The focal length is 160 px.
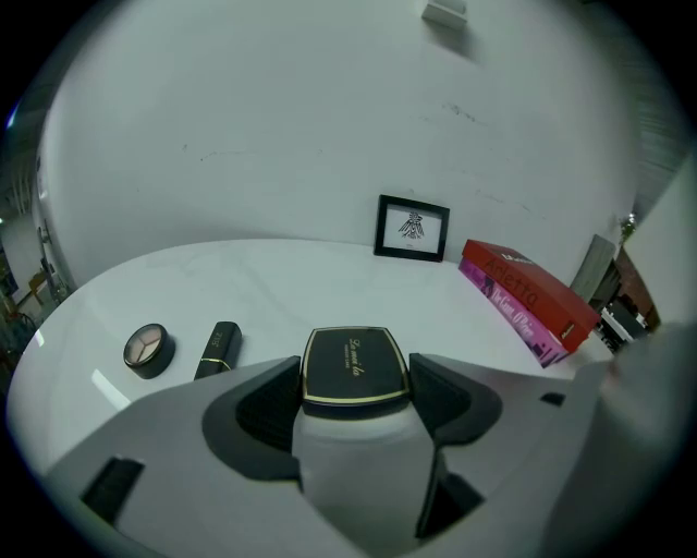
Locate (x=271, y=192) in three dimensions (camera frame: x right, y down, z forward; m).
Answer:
(-0.154, -0.168, 0.282)

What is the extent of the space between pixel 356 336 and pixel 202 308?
6.71 inches

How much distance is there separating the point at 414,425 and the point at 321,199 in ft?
1.12

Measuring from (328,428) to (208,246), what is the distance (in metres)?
0.36

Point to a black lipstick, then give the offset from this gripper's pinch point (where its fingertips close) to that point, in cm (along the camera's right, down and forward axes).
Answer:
[219, 350], offset (-10.1, -0.2, -1.7)

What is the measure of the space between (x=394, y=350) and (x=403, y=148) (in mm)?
326

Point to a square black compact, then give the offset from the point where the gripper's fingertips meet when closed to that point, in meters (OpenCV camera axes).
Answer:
[354,368], offset (-0.006, 0.005, -0.012)

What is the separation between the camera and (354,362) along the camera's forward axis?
0.330 feet

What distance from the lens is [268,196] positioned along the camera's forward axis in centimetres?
28.6

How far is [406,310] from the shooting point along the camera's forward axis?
188 millimetres

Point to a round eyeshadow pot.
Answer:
(147, 350)

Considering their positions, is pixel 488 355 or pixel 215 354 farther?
pixel 488 355

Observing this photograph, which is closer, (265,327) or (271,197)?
(265,327)

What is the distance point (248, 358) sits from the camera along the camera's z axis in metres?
0.11

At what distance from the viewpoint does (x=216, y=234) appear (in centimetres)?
31.5

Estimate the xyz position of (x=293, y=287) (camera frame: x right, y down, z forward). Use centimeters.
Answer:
(-7.1, 1.1, 19.8)

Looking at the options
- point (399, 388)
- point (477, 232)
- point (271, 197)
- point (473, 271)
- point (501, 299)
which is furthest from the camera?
point (477, 232)

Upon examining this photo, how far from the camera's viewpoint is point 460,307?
200 millimetres

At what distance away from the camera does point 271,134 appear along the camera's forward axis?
0.743 ft

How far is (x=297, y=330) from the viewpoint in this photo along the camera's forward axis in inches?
5.70
